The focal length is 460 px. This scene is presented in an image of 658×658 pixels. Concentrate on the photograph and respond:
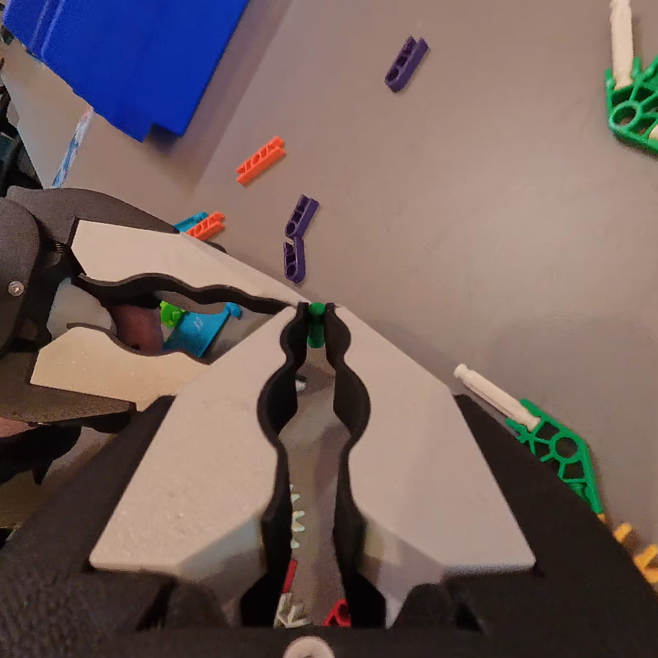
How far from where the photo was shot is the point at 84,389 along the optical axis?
165 mm

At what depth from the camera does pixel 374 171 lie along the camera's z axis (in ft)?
0.739

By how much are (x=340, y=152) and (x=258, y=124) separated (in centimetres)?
8.5

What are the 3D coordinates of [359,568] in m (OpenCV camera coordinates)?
(0.005, 0.041, 0.075)

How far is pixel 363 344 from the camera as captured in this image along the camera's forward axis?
0.111 meters

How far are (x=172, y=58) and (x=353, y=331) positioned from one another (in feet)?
1.009

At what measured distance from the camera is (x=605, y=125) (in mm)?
162

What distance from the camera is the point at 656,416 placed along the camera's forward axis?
133 mm

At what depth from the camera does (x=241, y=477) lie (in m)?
0.074

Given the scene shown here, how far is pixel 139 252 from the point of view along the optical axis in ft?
0.602

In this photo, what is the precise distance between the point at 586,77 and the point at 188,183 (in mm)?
262

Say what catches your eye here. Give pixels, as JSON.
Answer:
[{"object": "short green rod", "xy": [315, 325]}]

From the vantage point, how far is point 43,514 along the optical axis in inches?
2.68

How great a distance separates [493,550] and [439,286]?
0.439 ft

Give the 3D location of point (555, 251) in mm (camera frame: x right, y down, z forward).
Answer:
(78, -26, 162)
